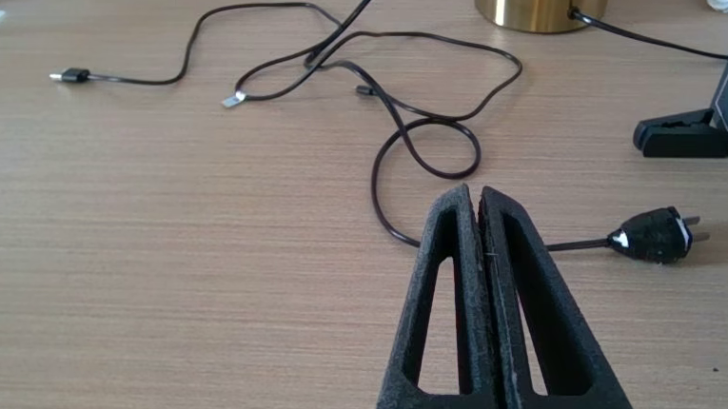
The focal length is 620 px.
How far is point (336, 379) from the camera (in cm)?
29.9
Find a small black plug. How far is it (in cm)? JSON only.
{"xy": [652, 239], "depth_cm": 33.3}
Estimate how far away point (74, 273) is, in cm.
35.0
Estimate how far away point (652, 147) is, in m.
0.40
